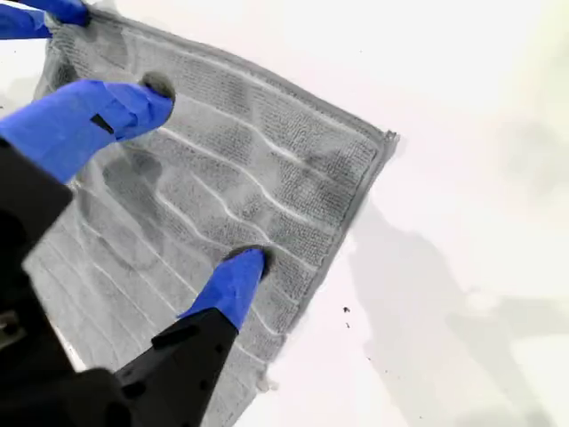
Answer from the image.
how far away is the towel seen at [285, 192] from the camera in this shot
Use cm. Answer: ~20.7 cm
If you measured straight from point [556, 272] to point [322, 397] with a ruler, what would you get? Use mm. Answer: ~138 mm
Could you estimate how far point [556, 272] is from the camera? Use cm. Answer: ~15.8 cm
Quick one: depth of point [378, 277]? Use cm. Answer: ~20.0 cm
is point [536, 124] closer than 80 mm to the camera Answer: no
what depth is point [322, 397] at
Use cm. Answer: ~23.0 cm
